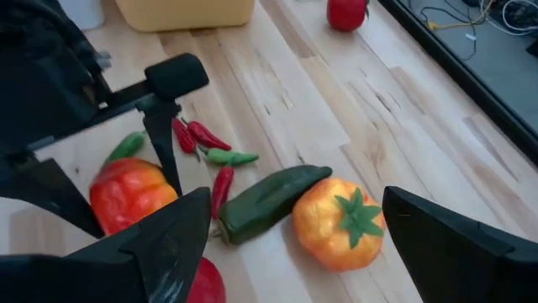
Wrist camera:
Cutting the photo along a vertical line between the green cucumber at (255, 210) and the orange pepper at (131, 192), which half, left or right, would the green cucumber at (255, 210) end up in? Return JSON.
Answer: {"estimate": "right"}
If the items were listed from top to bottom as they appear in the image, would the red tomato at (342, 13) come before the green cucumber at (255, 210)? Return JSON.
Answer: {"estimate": "yes"}
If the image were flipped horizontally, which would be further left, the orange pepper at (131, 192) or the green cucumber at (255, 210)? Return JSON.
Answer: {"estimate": "the green cucumber"}
